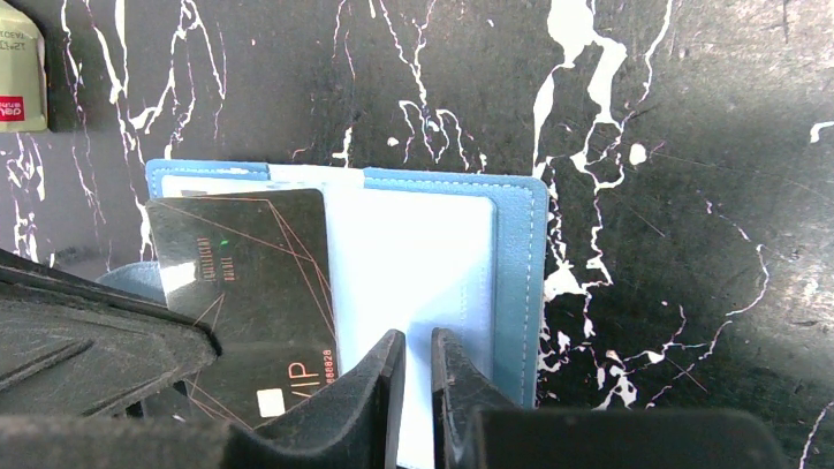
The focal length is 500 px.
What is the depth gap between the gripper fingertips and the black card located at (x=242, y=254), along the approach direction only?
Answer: Estimated 3.1 centimetres.
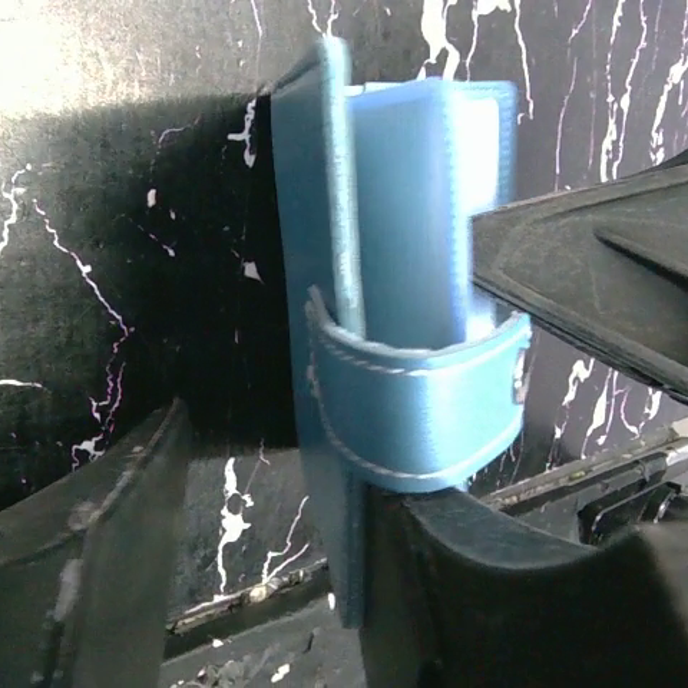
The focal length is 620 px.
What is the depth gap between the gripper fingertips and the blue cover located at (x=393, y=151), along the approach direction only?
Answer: Estimated 1.2 centimetres.
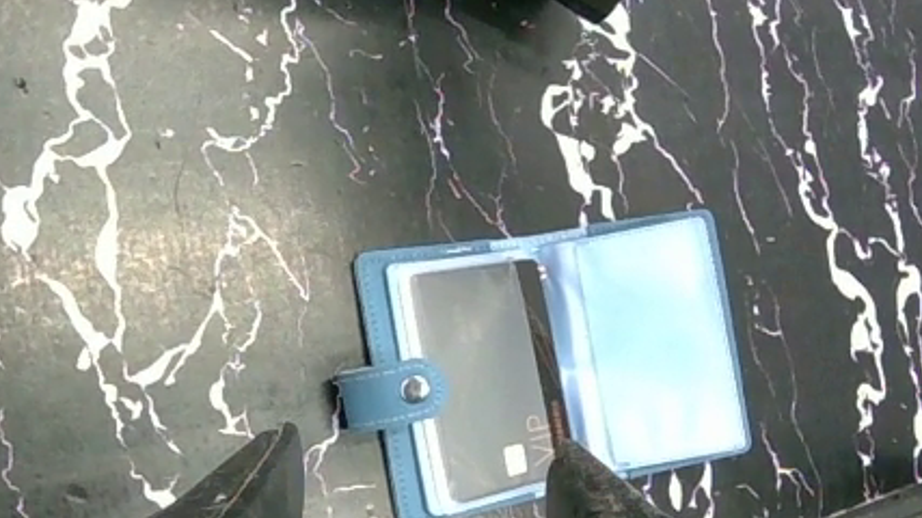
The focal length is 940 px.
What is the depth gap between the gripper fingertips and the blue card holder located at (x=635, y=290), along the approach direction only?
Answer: Estimated 17.1 centimetres.
